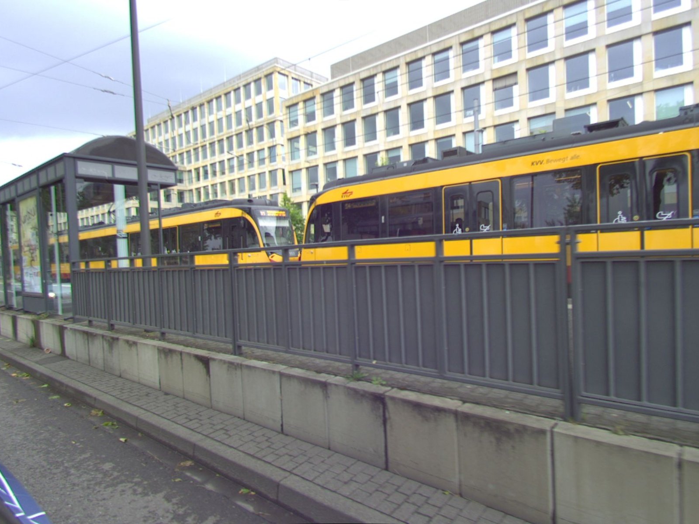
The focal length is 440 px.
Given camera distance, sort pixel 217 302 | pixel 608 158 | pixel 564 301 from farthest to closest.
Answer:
pixel 608 158, pixel 217 302, pixel 564 301

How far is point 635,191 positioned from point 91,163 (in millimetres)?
9834

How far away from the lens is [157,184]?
7886 mm

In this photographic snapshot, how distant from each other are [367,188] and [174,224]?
11.1m

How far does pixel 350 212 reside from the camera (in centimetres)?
1324

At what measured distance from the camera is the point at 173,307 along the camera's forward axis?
461 centimetres

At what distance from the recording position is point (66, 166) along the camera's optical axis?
6.64 metres

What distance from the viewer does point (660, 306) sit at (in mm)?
1920

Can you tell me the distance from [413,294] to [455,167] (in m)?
8.88

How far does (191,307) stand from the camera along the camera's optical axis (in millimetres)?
4396

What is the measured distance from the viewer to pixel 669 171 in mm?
9876

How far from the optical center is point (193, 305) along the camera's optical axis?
4.41m

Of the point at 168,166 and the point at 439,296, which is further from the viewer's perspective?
the point at 168,166

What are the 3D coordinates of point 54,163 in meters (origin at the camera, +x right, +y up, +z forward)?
(-4.65, 1.51, 6.84)

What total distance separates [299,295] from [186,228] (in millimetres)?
18099

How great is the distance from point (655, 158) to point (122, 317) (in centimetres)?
954

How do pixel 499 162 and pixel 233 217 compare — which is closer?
pixel 499 162

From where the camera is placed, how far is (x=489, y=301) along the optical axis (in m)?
2.43

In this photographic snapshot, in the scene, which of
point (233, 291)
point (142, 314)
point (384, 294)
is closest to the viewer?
point (384, 294)

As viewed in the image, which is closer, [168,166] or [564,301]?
[564,301]

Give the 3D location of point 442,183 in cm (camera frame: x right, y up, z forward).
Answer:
(239, 197, 1121)

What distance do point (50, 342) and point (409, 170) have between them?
8.99m

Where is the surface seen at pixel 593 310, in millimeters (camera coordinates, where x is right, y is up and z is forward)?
(1162, -224, 2089)
